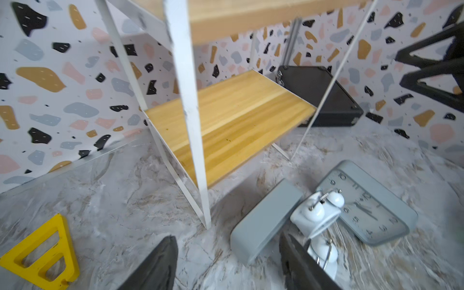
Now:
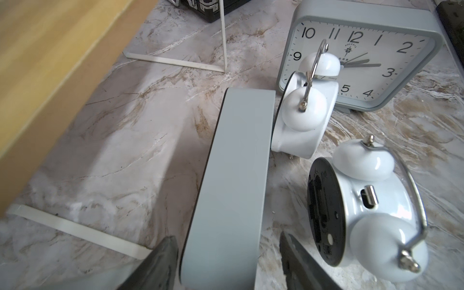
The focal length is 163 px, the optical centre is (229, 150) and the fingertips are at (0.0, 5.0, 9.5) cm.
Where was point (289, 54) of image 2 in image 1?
[328, 178]
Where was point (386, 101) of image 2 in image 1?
[379, 244]
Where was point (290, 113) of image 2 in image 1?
[305, 208]
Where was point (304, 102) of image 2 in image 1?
[312, 206]
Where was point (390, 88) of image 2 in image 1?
[383, 238]
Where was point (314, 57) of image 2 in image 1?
[331, 191]
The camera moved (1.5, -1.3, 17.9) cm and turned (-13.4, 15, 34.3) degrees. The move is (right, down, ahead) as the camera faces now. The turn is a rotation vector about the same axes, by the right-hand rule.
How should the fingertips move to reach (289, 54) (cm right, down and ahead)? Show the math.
Same point in image 1: (328, 178)
Lens distortion: small, but non-square pixels can throw off triangulation
Depth ≈ 21.1 cm
Right of the camera ≈ 7.8 cm
Down from the camera ≈ -11.7 cm
Offset = (right, down, depth) − fingertips = (7.8, -11.7, 21.1) − (0.0, 5.0, 9.5) = (7.8, -16.7, 11.6) cm
If I closed now, would that point be between the fingertips? no
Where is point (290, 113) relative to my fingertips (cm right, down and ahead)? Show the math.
Same point in image 1: (305, 208)
Lens distortion: small, but non-square pixels can throw off triangulation
Depth ≈ 13.9 cm
Right of the camera ≈ 5.3 cm
Down from the camera ≈ -3.0 cm
Offset = (right, down, depth) − fingertips = (5.3, -3.0, 13.9) − (0.0, 5.0, 9.5) = (5.3, -8.0, 4.4) cm
If I closed now, would that point be between the fingertips? no
